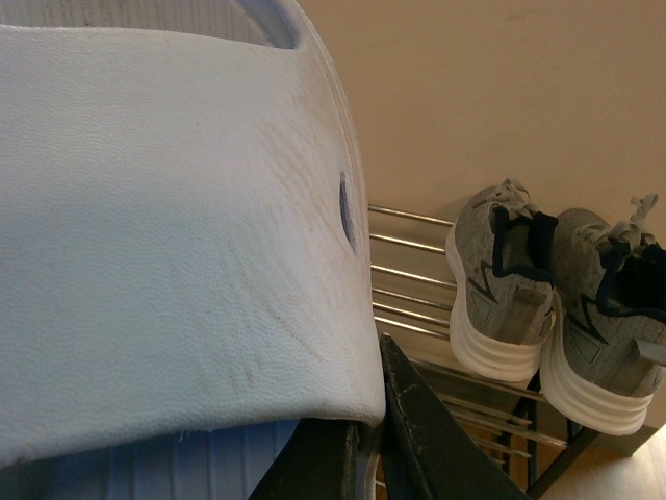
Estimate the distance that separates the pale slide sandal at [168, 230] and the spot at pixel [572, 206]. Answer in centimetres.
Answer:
around 55.1cm
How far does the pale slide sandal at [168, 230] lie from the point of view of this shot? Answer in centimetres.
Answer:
around 6.2cm
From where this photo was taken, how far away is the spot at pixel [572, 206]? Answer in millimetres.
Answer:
around 507mm
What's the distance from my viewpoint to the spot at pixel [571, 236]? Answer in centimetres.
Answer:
around 41.3cm
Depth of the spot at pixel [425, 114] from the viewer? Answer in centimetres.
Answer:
around 50.1cm
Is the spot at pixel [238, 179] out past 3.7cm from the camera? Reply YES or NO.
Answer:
YES
